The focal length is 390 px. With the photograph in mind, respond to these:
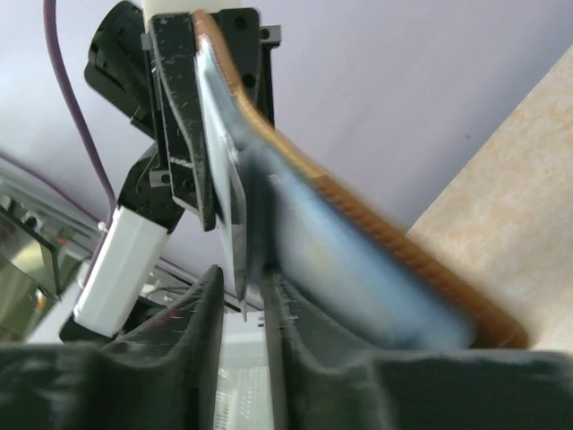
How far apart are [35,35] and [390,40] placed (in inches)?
21.76

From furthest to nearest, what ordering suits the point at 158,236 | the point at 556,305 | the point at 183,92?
1. the point at 556,305
2. the point at 158,236
3. the point at 183,92

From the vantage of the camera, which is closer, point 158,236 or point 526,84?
point 158,236

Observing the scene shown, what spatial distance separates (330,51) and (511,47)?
0.868 ft

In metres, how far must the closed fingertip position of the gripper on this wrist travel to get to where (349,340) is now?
0.074

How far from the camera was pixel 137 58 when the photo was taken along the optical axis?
0.897 feet

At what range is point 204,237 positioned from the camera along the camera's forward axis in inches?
29.06

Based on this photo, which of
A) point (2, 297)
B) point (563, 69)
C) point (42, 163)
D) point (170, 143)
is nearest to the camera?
point (170, 143)

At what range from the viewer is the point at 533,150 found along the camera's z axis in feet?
1.692

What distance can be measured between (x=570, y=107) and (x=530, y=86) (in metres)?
0.143

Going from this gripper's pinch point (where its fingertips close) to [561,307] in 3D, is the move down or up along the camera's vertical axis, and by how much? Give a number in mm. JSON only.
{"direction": "down", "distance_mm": 65}

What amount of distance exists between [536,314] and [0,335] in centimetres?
516.6

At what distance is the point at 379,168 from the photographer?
689 millimetres

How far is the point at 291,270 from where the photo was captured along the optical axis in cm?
12.7

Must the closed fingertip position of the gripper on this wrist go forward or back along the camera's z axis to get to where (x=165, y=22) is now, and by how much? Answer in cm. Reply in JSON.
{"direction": "forward", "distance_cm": 4.5}

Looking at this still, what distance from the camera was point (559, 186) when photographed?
0.451 meters

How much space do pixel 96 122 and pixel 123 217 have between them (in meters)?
0.374

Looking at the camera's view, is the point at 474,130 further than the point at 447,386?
Yes

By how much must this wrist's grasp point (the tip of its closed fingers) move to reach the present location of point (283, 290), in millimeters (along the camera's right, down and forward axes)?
(15, 2, -27)

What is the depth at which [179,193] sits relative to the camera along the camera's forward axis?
0.727ft

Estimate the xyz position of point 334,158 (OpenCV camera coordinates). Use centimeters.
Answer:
(8.1, -9.8, 68.1)

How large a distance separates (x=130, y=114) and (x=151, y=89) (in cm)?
8.4

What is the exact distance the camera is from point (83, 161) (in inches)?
26.50

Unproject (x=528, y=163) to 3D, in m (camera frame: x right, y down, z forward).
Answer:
(0.303, -0.065, 0.510)

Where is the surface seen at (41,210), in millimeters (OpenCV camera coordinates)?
(-464, -9, 694)

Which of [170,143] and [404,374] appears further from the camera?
[170,143]

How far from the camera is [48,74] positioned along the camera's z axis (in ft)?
1.985
